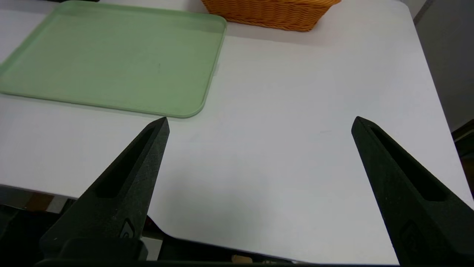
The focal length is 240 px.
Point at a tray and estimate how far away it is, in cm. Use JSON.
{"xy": [111, 56], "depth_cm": 45.5}
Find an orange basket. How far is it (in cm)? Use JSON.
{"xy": [272, 14], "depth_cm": 47.3}
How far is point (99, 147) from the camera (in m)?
0.359
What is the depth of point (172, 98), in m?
0.406
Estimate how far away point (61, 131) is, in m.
0.373
